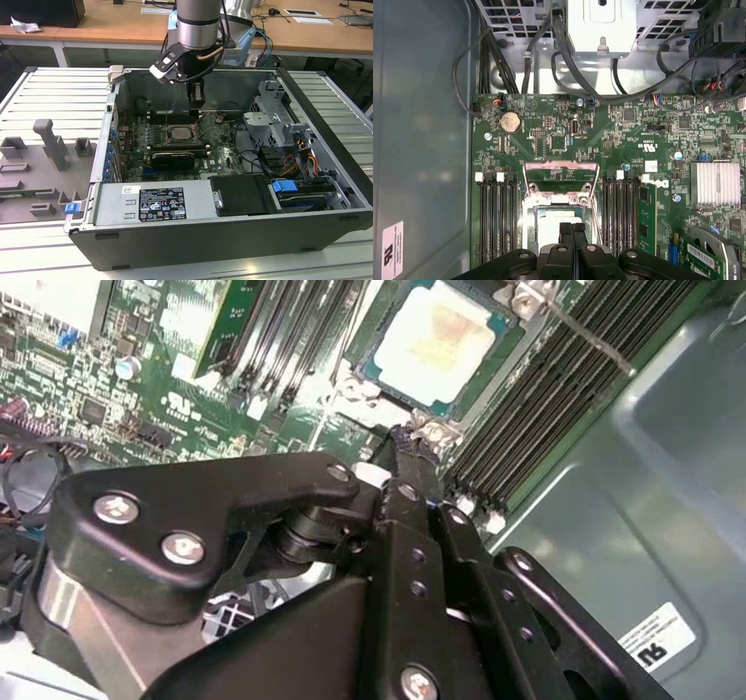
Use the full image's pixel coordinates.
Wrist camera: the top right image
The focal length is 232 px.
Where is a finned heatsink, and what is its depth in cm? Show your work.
Pixel: (716, 183)
Endpoints: (718, 162), (718, 205)
Span in the image = 205 - 162 = 43 px
Actual span ≈ 4.3 cm
Distance = focal length * actual span / span in the image = 232 * 4.3 / 43 = 23.2 cm
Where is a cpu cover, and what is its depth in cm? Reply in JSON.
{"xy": [561, 168], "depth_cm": 23.3}
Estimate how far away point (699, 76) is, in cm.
24.3
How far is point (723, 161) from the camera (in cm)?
23.7
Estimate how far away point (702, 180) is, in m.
0.23
